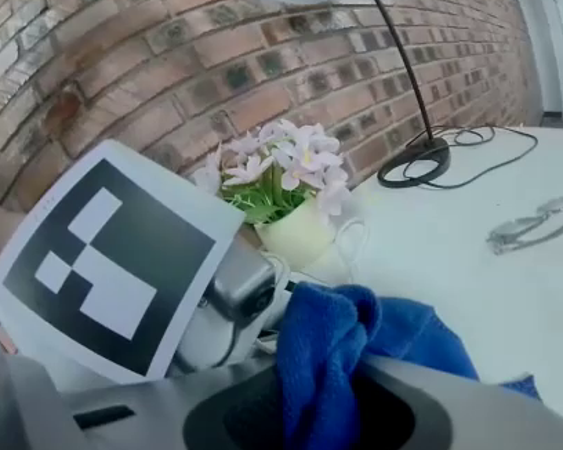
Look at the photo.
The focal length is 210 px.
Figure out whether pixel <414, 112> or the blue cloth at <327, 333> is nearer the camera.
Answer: blue cloth at <327, 333>
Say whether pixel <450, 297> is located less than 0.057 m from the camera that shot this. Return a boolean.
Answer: false
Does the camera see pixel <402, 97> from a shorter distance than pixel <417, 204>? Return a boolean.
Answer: false
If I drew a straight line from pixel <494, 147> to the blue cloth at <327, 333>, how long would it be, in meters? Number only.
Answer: 0.485
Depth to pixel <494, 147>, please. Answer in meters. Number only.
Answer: 0.267
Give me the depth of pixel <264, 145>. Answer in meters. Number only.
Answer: 0.277
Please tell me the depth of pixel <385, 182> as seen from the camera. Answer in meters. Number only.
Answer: 0.358
